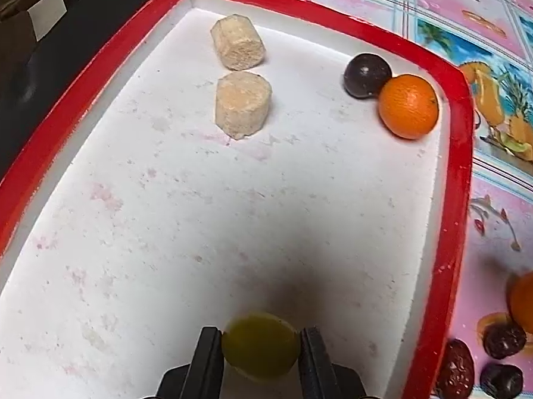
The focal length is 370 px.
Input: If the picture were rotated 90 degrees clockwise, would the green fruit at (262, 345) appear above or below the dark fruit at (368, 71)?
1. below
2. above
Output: 2
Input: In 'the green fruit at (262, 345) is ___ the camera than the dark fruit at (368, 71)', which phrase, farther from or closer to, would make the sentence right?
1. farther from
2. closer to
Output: 2
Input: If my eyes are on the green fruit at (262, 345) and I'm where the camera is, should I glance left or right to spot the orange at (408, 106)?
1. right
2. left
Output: 1
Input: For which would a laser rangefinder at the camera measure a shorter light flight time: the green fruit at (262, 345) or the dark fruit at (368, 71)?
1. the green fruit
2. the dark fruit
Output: 1
